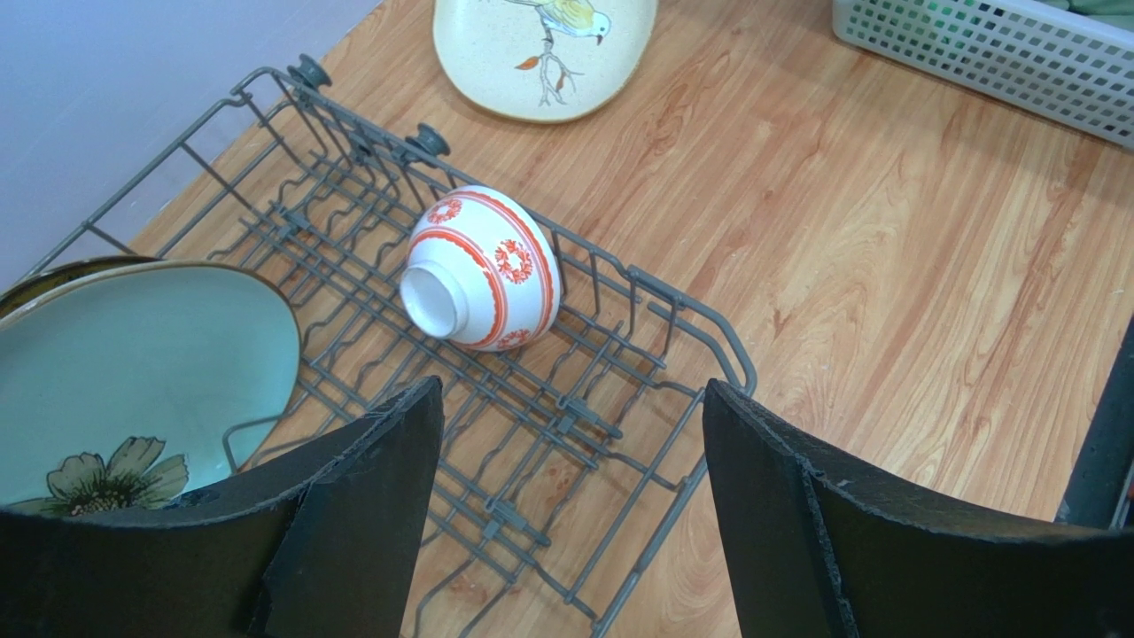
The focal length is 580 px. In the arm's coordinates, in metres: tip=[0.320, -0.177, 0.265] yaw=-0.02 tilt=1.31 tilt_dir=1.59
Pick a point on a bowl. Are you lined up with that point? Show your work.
Bowl: at (478, 286)
Going straight down, the gripper lands at: (618, 514)
Error right in the image ≈ -0.075 m
Error up in the image ≈ 0.118 m
Image right, in the arm's axes = (cos(yaw), sin(yaw)) = (cos(-0.02), sin(-0.02)) = (1.000, -0.020)
Image up, in the arm's axes = (-sin(yaw), cos(yaw)) = (0.020, 1.000)
Move = error right · image right + error up · image up = -0.075 · (1.000, -0.020) + 0.118 · (0.020, 1.000) = (-0.073, 0.119) m
Target = tip + move = (0.320, -0.177) + (-0.073, 0.119) = (0.247, -0.058) m
Length of the move = √((-0.073)² + 0.119²) = 0.140 m
Lined up (within 0.02 m)? 0.140 ≥ 0.02, so no
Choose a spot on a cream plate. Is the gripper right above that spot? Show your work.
Cream plate: at (529, 65)
Going straight down, the gripper lands at: (618, 514)
Error right in the image ≈ -0.072 m
Error up in the image ≈ 0.381 m
Image right, in the arm's axes = (cos(yaw), sin(yaw)) = (cos(-0.02), sin(-0.02)) = (1.000, -0.020)
Image up, in the arm's axes = (-sin(yaw), cos(yaw)) = (0.020, 1.000)
Move = error right · image right + error up · image up = -0.072 · (1.000, -0.020) + 0.381 · (0.020, 1.000) = (-0.064, 0.382) m
Target = tip + move = (0.320, -0.177) + (-0.064, 0.382) = (0.256, 0.205) m
Length of the move = √((-0.064)² + 0.382²) = 0.387 m
Lined up (within 0.02 m)? 0.387 ≥ 0.02, so no
